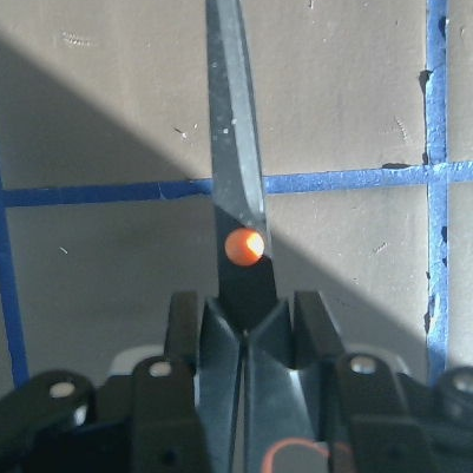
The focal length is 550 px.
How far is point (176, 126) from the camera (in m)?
0.277
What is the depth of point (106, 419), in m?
0.102
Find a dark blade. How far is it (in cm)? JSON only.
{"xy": [248, 287], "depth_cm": 14.4}
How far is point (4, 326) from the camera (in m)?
0.300
